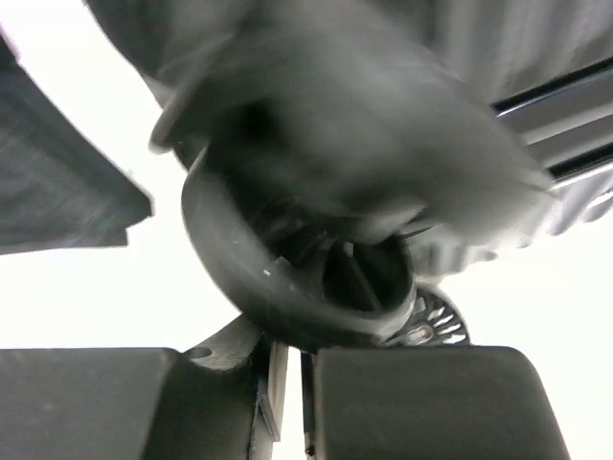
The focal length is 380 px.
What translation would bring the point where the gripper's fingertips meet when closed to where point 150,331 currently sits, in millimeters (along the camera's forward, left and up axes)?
(113, 105, -49)

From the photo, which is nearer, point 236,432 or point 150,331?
point 236,432

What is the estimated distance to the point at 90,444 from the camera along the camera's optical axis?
0.095ft

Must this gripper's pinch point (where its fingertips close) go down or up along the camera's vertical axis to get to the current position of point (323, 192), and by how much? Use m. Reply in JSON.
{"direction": "up", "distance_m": 0.030}

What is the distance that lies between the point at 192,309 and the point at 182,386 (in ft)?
0.799

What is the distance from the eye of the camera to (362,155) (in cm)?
9.5

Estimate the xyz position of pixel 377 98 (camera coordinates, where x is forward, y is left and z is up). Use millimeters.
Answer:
(87, -16, 31)

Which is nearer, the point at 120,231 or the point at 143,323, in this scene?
the point at 120,231

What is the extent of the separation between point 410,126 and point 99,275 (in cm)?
28.9

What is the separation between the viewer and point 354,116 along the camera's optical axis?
0.090 metres

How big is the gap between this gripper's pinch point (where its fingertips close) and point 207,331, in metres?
0.129

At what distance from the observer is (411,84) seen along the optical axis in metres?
0.086

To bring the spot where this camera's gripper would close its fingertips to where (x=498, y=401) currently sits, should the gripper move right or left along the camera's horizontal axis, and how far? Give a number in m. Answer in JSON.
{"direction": "right", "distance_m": 0.021}

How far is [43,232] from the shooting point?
0.131m

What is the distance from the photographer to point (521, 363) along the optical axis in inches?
1.33

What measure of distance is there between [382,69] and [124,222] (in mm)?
104

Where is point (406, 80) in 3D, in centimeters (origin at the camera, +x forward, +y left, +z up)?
(8.6, -2.2, 3.5)

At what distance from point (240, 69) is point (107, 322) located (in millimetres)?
249

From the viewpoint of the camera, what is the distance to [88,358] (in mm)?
33

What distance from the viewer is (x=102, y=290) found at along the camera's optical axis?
0.951 feet

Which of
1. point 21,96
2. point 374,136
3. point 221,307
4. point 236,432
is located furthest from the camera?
point 221,307

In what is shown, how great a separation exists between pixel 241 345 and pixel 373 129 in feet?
0.190

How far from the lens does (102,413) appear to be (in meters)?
0.030

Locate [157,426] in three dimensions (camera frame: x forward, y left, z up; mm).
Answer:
(30, 12, -15)

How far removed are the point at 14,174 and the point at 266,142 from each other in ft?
0.299

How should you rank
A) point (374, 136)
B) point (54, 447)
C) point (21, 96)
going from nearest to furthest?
point (54, 447), point (374, 136), point (21, 96)

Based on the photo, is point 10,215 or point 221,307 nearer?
point 10,215
